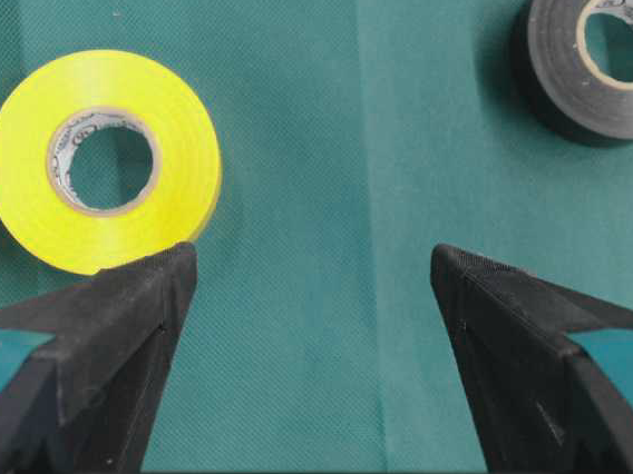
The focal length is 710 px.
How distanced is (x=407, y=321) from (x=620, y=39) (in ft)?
0.430

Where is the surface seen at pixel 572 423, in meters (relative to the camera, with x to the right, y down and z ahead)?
(0.033, 0.024, 0.091)

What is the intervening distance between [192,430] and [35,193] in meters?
0.094

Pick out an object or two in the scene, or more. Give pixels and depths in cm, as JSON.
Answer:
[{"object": "yellow tape", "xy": [103, 158], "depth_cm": 24.2}, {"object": "black tape", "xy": [606, 49], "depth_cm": 26.4}]

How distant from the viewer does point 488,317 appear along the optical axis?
122 mm

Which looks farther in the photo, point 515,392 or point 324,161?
point 324,161

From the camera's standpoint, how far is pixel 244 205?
24.6cm

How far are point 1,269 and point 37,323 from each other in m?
0.139

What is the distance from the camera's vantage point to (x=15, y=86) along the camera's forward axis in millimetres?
241

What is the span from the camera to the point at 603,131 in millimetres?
241

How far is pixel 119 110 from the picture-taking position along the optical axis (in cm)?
22.7

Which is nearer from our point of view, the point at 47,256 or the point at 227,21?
the point at 47,256

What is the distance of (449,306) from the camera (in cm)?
14.8

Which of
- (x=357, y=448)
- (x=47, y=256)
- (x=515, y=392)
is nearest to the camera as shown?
(x=515, y=392)

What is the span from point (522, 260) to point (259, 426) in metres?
0.109

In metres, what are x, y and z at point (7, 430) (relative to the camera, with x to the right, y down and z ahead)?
(-0.037, 0.023, 0.084)

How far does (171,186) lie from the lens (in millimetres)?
226

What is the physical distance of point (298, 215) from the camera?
0.248 metres
